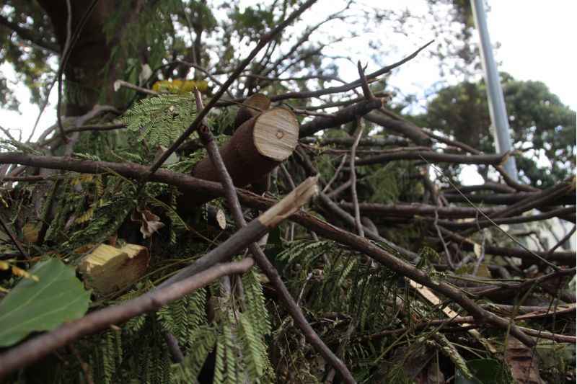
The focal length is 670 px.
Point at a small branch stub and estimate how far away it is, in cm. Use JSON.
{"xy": [114, 267], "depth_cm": 91.2}
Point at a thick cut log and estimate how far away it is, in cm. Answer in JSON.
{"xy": [251, 151], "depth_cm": 95.1}
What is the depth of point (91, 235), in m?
0.994
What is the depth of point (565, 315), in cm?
122.0
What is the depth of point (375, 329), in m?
1.111
